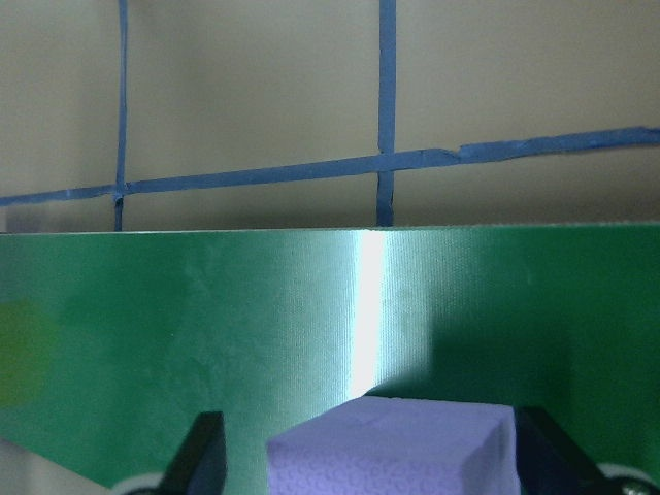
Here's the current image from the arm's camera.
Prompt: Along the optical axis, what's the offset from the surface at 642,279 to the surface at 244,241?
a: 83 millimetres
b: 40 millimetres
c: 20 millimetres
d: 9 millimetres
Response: a

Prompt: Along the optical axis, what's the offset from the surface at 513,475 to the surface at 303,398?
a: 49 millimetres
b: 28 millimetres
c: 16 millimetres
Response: a

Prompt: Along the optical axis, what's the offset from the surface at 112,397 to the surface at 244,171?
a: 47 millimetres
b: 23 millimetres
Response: a

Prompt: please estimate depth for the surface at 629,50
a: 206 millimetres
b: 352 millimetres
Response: a

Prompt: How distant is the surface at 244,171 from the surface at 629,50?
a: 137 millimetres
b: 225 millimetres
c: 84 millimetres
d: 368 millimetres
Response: b

